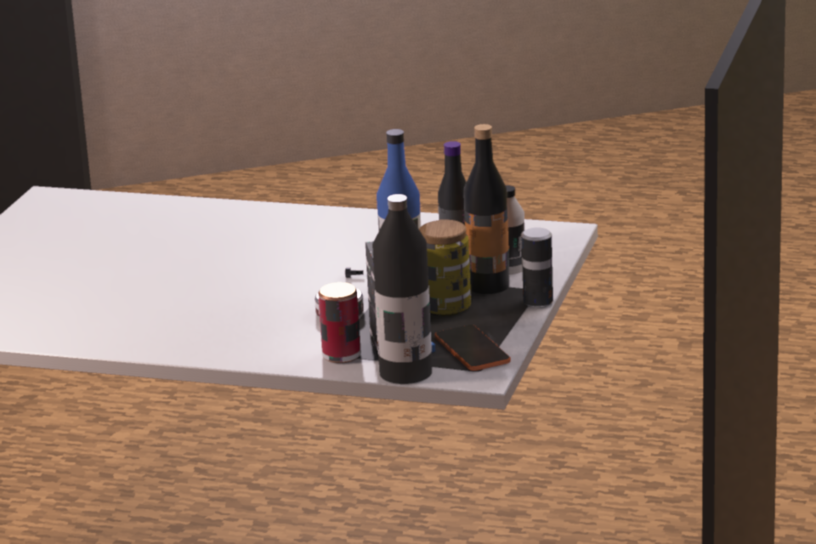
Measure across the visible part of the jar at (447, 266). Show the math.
True span: about 16.5 cm
Endpoints: (442, 220), (454, 314)
Span in pixels = sqrt((454 - 442)^2 + (314 - 220)^2) = 95 px
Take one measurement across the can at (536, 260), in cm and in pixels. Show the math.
True span: about 14.1 cm
Endpoints: (536, 227), (538, 307)
Span in pixels = sqrt((538 - 536)^2 + (307 - 227)^2) = 80 px
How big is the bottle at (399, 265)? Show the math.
True span: about 32.0 cm
Endpoints: (396, 194), (406, 384)
Span in pixels = sqrt((406 - 396)^2 + (384 - 194)^2) = 190 px
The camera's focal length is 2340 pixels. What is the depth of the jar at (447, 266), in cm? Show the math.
Depth = focal length * true span / span in pixels = 2340 * 16.5 / 95 = 406.4 cm
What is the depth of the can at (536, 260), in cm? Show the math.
Depth = focal length * true span / span in pixels = 2340 * 14.1 / 80 = 412.4 cm
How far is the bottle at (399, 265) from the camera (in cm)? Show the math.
Depth = focal length * true span / span in pixels = 2340 * 32.0 / 190 = 394.1 cm
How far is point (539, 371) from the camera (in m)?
5.588
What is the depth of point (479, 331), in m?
4.000
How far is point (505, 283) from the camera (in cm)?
416.7
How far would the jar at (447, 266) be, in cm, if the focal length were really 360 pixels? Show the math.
Depth = focal length * true span / span in pixels = 360 * 16.5 / 95 = 62.5 cm
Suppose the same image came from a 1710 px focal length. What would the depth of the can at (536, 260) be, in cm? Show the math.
Depth = focal length * true span / span in pixels = 1710 * 14.1 / 80 = 301.4 cm
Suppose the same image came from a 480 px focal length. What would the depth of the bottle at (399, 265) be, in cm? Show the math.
Depth = focal length * true span / span in pixels = 480 * 32.0 / 190 = 80.8 cm
